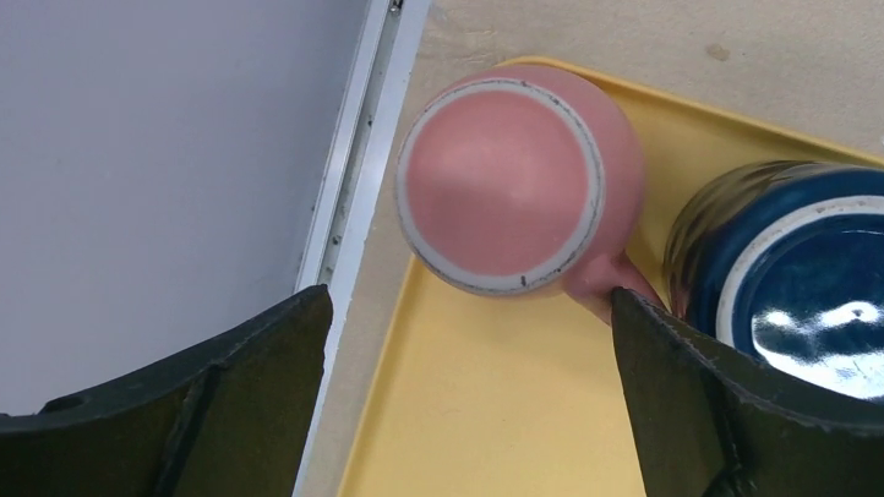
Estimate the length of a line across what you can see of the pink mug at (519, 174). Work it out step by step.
Physical size ≈ 5.9 cm
Endpoints: (507, 67), (533, 292)
Size in the image = √((533 - 507)² + (292 - 67)²) = 226 px
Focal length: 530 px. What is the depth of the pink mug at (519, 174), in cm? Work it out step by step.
Depth = focal length × physical size / size in the image = 530 × 5.9 / 226 = 13.8 cm
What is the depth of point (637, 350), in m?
0.122
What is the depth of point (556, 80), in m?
0.140
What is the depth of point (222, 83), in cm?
22.6
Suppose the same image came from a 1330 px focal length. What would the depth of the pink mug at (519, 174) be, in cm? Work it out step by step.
Depth = focal length × physical size / size in the image = 1330 × 5.9 / 226 = 34.7 cm
